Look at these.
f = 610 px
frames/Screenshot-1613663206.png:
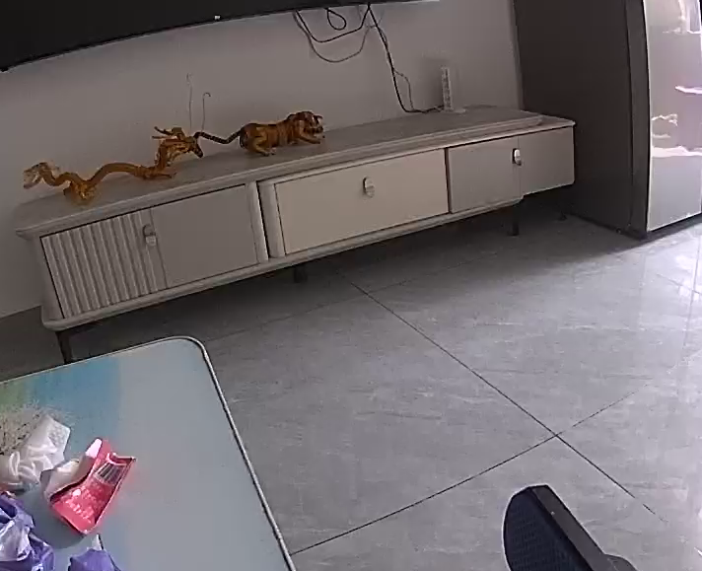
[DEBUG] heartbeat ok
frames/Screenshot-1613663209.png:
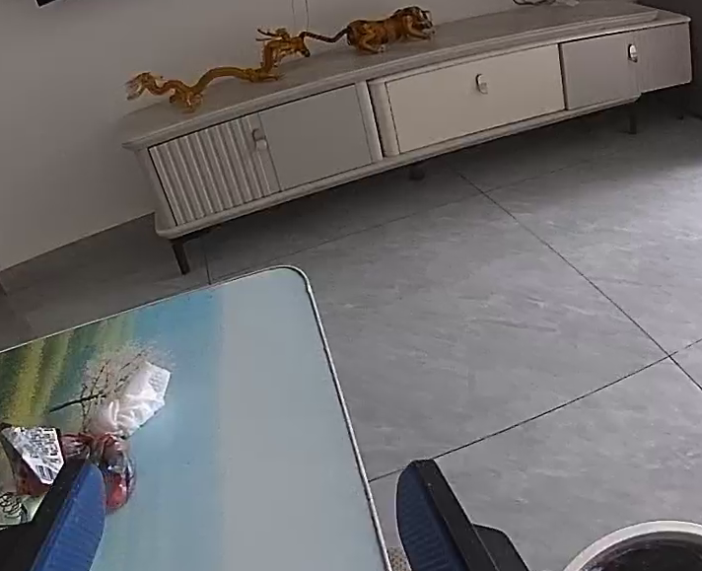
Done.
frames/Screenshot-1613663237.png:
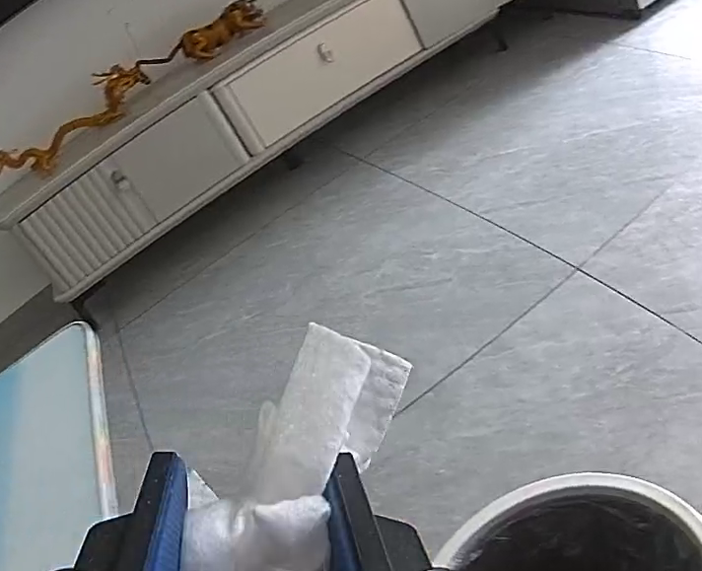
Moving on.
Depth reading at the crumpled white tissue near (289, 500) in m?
0.11
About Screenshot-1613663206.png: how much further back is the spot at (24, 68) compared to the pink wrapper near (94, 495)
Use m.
1.07
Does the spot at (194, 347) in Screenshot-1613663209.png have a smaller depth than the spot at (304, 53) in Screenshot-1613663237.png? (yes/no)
yes
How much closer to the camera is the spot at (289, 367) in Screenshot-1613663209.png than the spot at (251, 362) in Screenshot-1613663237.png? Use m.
0.70
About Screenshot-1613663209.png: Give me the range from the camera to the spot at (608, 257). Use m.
1.32
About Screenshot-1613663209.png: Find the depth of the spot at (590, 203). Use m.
1.53
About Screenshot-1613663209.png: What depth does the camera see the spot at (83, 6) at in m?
1.45
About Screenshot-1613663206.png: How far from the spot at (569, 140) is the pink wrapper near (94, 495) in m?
2.06
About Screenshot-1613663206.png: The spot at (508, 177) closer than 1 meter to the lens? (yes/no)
no
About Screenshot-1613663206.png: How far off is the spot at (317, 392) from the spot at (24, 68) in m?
1.20
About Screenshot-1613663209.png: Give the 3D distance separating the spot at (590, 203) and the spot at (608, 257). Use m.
0.26
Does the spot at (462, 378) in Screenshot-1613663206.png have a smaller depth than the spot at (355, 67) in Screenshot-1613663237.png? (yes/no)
yes
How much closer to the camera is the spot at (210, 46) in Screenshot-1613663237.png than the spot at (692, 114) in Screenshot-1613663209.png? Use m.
0.36
